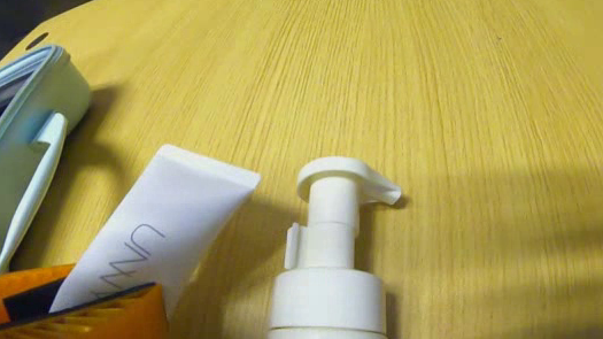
Prompt: Say the depth of the tube at pixel 155,231.
Response: 13.5 cm

Prompt: What depth does the camera see the spot at pixel 449,158 at?
Response: 19.4 cm

Prompt: Next, the distance between the spot at pixel 380,255 and the tube at pixel 155,231.
Response: 10.3 cm

Prompt: how far between the spot at pixel 416,48 and the spot at pixel 54,27
Response: 73.8 cm

Prompt: Could you estimate how far the yellow wooden table at pixel 512,169 is from the camera?
Response: 18.0 cm

Prompt: ok so the spot at pixel 416,48 and the spot at pixel 54,27, which one is further away from the camera in this shot
Response: The spot at pixel 54,27

